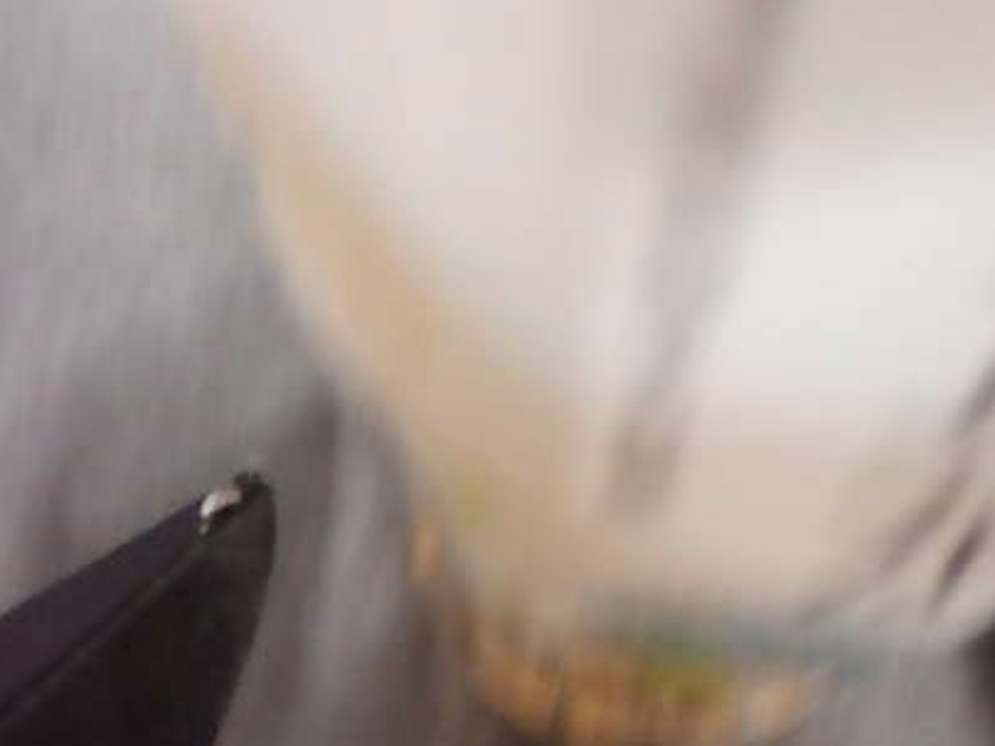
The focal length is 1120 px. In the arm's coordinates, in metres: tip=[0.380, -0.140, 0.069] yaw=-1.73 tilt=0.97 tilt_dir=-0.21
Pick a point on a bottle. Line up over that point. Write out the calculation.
Bottle: at (722, 131)
Going straight down, the gripper lands at: (629, 603)
Offset right in the picture ≈ -0.003 m
Offset up in the picture ≈ -0.016 m, ignoring height (the point only appears above the landing spot because of the viewpoint)
Picture right, in the arm's axes = (cos(yaw), sin(yaw)) = (cos(-1.73), sin(-1.73)) = (-0.159, -0.987)
Picture up, in the arm's axes = (-sin(yaw), cos(yaw)) = (0.987, -0.159)
Move = offset right * picture right + offset up * picture up = -0.003 * (-0.159, -0.987) + (-0.016) * (0.987, -0.159) = (-0.015, 0.006) m
New position = tip + move = (0.380, -0.140) + (-0.015, 0.006) = (0.365, -0.134) m
Length of the move = sqrt((-0.015)^2 + 0.006^2) = 0.016 m
Lined up before the move (within 0.02 m)? 0.016 < 0.02, so yes
